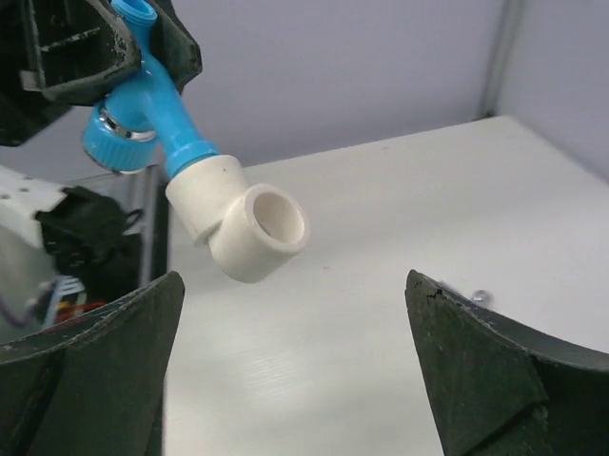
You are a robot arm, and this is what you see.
Output the position of the bright blue faucet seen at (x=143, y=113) relative to the camera: x, y, z in cm, axes x right, y down, z forward. Answer: [-8.1, -5.9, 18.5]
What move, in cm along the camera axes (x right, y down, z forward), would bring the gripper's fingertips exactly to the white elbow fitting? Answer: [-1.7, -2.2, -0.1]
